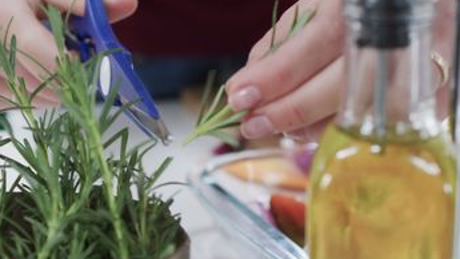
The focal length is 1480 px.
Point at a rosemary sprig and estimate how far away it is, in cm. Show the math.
Position in the image: (218, 102)
Opposite edges: (187, 143), (299, 7)
Apparent size = √((299 − 187)² + (143 − 7)²) = 176 px
True size ≈ 10.4 cm
Depth = focal length × true size ÷ apparent size = 1480 × 10.4 ÷ 176 = 87.5 cm
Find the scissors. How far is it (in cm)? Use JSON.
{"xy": [111, 56], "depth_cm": 93.7}
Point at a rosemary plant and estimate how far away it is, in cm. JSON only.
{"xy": [38, 178], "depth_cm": 82.4}
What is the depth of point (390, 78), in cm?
72.7
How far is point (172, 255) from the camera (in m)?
0.786
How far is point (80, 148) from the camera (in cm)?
82.2
